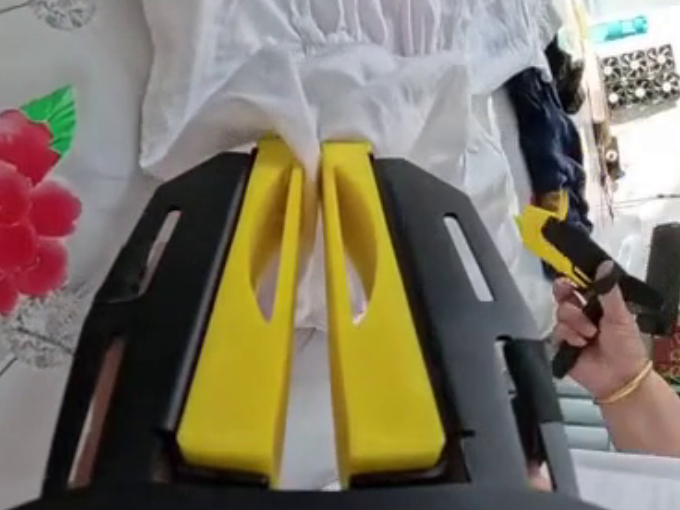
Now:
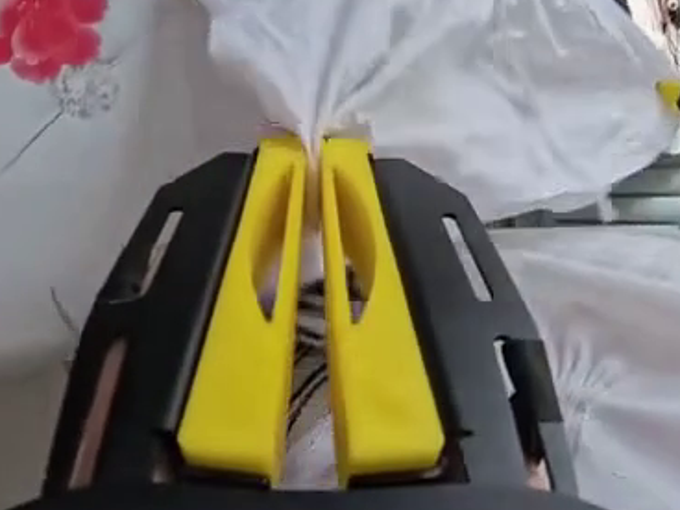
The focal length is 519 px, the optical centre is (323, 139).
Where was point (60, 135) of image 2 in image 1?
[11, 390]
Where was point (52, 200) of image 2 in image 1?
[2, 469]
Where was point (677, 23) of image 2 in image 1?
[614, 174]
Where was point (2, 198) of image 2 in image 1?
out of view
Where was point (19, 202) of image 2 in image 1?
out of view
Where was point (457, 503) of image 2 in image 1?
on the gripper
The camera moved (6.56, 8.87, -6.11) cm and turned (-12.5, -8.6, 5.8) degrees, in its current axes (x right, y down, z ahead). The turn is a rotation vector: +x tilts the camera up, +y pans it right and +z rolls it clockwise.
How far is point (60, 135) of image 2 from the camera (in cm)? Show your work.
In image 1: (11, 390)
Lens distortion: too large to triangulate
Depth ≈ 31.8 cm
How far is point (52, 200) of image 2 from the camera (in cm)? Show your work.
In image 1: (2, 469)
Lens distortion: too large to triangulate
Depth ≈ 30.9 cm
